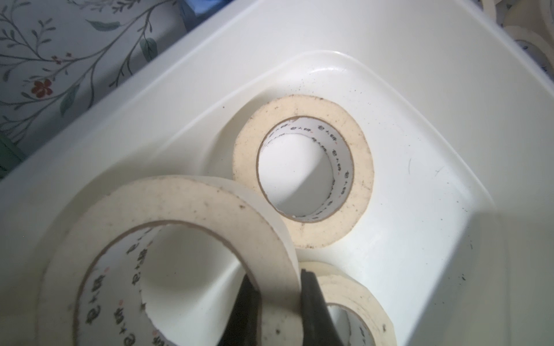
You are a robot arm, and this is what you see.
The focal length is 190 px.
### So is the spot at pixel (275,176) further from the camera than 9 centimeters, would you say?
yep

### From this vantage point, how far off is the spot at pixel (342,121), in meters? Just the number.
0.165

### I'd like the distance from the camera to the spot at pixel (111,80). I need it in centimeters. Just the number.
17.5

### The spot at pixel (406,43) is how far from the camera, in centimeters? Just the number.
18.9

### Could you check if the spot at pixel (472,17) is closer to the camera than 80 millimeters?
nope

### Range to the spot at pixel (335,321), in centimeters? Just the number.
17.3

